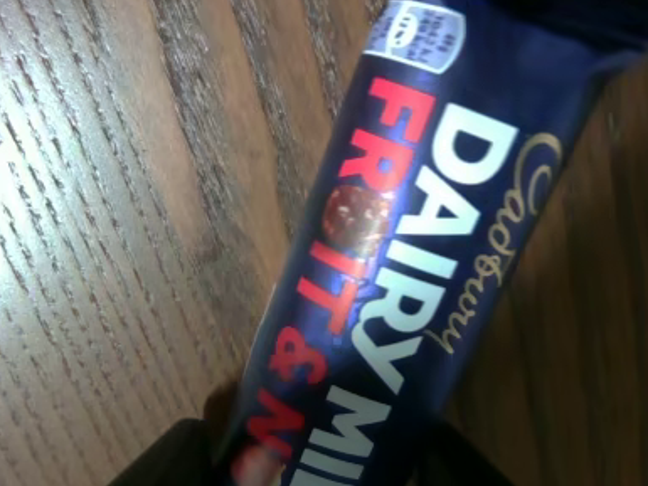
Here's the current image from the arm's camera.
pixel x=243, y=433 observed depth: 8 cm
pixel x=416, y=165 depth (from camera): 7 cm
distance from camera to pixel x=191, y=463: 8 cm
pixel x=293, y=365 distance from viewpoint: 8 cm
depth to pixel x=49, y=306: 9 cm
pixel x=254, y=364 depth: 9 cm
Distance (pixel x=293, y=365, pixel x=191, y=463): 2 cm
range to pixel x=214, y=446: 10 cm
